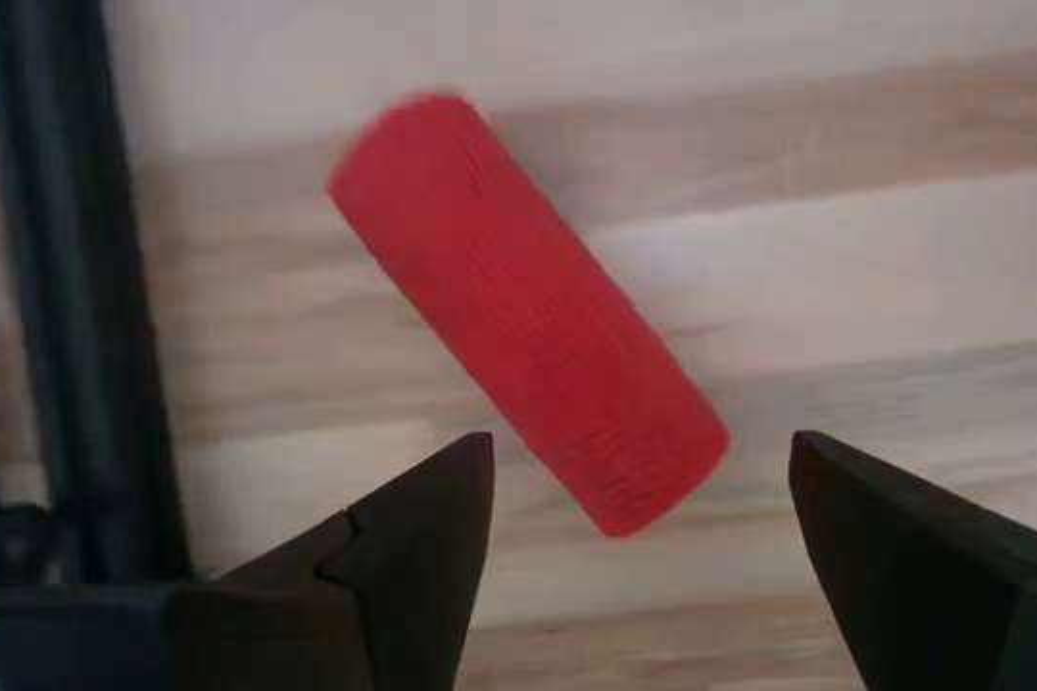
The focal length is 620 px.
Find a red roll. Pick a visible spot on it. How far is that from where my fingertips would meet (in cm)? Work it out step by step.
Where the fingertips would meet: pixel (651, 460), depth ≈ 11.0 cm
Red roll: pixel (529, 311), depth ≈ 12.6 cm
Ahead = object depth − fingertip depth = 12.6 − 11.0 = 1.6 cm
Right of the fingertips ≈ -2.3 cm
Down from the fingertips ≈ -2.7 cm
Distance = √(ahead² + right² + down²) = √(1.6² + (-2.3)² + (-2.7)²) = 3.9 cm
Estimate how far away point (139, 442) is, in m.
0.155
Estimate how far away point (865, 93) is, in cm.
15.5
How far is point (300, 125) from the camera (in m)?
0.161
